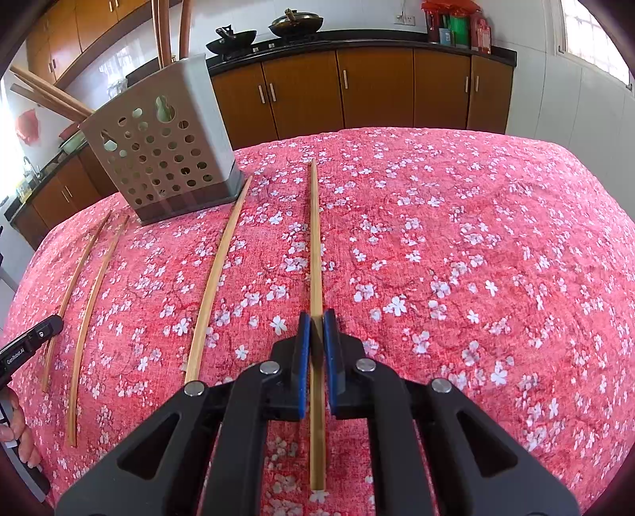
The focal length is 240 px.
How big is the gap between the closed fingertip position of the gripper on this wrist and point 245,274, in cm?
6.3

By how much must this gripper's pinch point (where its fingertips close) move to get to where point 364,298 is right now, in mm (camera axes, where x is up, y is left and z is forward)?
(14, -25, 6)

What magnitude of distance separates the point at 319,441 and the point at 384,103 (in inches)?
56.81

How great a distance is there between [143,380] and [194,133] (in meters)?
0.189

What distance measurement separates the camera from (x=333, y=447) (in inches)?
3.39

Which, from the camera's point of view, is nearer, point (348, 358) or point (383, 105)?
point (348, 358)

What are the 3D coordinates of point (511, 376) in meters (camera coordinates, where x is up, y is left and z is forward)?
(-0.062, -0.102, 0.087)

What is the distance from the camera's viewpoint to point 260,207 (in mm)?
205

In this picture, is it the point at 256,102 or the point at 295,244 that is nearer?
the point at 295,244

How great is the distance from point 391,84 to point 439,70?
0.313 metres

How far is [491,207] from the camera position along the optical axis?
173 mm

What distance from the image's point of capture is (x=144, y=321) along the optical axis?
0.464 ft

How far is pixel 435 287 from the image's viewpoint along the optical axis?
0.132 meters

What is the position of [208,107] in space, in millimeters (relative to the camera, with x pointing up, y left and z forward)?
(127, 92, 163)

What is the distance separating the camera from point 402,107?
1.134m

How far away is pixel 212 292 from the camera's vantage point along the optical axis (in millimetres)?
151

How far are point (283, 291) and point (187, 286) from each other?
74 mm

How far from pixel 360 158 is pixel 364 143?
0.041 m

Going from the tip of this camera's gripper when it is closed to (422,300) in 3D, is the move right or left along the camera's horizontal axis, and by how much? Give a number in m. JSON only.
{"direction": "right", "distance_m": 0.058}

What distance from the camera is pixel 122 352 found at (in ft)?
0.412

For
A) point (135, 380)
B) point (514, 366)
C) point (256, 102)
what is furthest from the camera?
point (256, 102)

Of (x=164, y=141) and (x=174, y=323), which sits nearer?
(x=174, y=323)

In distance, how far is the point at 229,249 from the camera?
0.582 feet

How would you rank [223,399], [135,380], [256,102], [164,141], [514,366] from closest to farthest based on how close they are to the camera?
[223,399]
[514,366]
[135,380]
[164,141]
[256,102]

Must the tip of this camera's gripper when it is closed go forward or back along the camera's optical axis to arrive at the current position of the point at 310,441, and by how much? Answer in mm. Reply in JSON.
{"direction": "back", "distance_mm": 40}

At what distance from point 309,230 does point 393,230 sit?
6.1 centimetres

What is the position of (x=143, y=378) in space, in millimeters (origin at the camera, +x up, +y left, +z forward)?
(-77, 112, 113)
